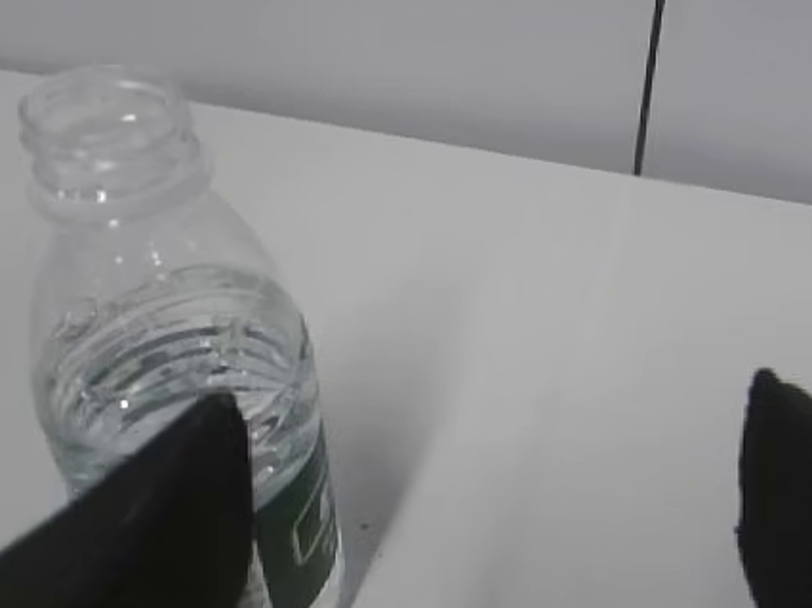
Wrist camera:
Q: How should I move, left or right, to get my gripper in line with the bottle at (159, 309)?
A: left
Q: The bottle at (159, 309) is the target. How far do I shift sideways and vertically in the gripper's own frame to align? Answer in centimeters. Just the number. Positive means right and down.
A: (-7.1, 2.2)
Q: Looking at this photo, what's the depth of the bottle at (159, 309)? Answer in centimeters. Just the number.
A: 20.0
